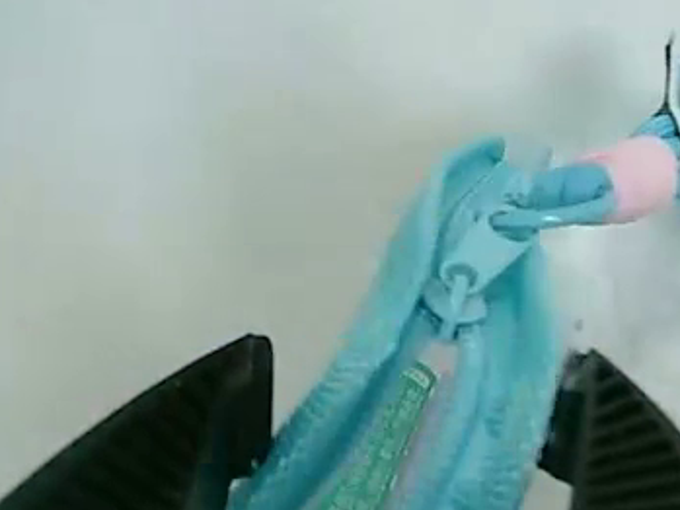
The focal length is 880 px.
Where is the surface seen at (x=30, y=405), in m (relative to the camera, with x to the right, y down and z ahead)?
(-0.170, 0.083, 0.482)

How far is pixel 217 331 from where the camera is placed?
397 mm

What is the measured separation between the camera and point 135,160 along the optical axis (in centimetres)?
41.8

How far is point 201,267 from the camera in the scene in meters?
0.399

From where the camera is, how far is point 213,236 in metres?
0.393

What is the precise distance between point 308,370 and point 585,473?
0.891 ft

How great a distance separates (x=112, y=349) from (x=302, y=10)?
0.196 meters

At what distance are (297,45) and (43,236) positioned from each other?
0.191 metres

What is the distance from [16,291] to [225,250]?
6.19 inches

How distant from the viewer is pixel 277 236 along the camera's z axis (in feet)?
1.219

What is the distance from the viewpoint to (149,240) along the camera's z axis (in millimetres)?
417

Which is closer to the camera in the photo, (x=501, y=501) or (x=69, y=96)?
(x=501, y=501)

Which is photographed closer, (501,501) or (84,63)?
(501,501)

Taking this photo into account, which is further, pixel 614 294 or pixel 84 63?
pixel 84 63

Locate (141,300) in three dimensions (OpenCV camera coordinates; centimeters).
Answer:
(-9.6, 2.2, 42.4)

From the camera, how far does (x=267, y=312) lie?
37.8 centimetres

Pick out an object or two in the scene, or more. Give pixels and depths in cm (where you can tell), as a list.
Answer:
- zip slider [458,267]: 14.5 cm
- pouch [464,419]

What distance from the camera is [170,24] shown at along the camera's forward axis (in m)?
0.396
